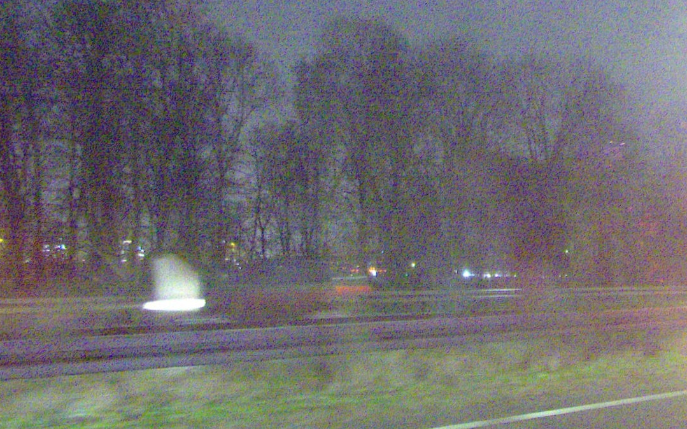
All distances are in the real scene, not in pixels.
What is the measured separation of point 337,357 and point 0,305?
1007 centimetres

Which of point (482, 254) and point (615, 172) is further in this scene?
point (482, 254)

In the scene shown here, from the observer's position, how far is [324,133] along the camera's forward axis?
72.7 feet

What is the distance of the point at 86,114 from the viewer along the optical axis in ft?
97.5

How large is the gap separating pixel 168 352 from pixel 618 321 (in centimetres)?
594

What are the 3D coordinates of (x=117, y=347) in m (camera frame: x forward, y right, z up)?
(5.62, -1.95, -1.12)

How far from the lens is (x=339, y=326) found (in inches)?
253

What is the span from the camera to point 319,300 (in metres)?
13.6

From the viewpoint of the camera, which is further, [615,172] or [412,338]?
[615,172]

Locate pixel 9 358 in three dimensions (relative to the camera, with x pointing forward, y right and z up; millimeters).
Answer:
(5245, -2655, -1112)

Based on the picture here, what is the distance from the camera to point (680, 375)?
7.21 m

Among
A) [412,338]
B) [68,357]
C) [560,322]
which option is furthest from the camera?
[560,322]

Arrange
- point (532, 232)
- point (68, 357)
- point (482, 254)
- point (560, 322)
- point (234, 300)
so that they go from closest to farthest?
point (68, 357) → point (560, 322) → point (234, 300) → point (482, 254) → point (532, 232)

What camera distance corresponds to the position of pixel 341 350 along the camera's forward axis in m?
6.82

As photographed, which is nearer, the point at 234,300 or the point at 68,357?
the point at 68,357

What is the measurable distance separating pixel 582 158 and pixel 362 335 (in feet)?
71.8

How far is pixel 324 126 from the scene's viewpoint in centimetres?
2355

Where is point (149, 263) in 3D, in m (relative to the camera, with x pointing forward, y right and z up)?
(23.21, -6.90, -1.70)

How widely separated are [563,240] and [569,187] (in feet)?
7.45

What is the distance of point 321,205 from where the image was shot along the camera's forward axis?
25.1 m

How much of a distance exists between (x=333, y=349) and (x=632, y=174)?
23.0 m

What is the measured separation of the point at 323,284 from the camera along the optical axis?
44.9 feet

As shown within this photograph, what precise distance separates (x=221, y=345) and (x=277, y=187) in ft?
68.3
